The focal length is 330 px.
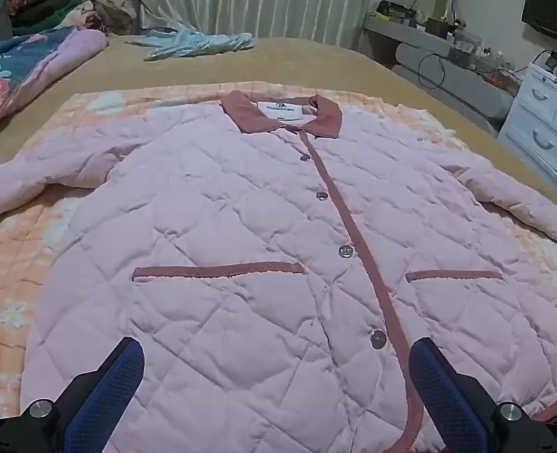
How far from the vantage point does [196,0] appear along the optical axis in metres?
2.15

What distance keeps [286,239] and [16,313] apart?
272 mm

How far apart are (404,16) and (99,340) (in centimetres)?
324.9

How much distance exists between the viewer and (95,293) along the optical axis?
0.22 metres

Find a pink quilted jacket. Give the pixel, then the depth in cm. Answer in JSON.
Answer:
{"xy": [254, 256], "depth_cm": 28.3}

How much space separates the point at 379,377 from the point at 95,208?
310mm

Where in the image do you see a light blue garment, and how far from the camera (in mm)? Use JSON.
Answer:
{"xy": [196, 45], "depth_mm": 1057}

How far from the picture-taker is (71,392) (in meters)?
0.07

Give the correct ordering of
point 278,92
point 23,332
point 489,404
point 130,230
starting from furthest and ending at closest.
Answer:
point 278,92 > point 130,230 > point 23,332 > point 489,404

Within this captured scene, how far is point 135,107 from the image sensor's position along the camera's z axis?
614 millimetres

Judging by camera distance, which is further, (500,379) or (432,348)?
(500,379)

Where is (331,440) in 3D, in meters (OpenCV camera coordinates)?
(0.036, 0.140, 0.179)

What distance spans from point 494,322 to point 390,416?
0.491 feet

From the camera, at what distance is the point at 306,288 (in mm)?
261

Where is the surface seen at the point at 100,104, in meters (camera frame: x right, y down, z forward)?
(-0.401, -0.287, 0.625)

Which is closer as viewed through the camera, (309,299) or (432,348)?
(432,348)

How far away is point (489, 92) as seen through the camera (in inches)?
54.92

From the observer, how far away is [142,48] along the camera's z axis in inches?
46.67

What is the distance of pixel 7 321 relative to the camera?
0.21 meters
